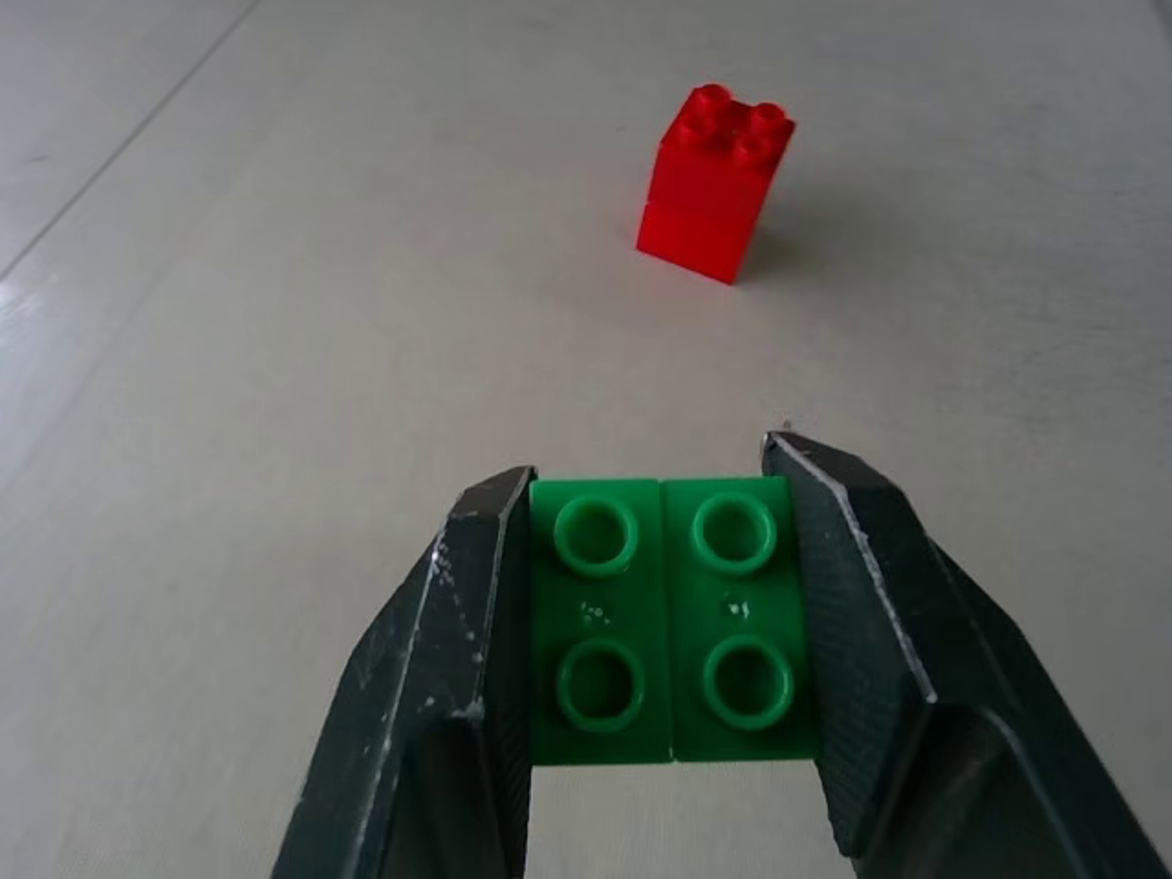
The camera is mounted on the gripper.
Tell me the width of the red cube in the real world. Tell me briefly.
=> That'd be about 1.2 inches.
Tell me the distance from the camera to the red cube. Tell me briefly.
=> Roughly 7.5 inches.
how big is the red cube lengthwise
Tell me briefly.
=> close to 1.8 inches
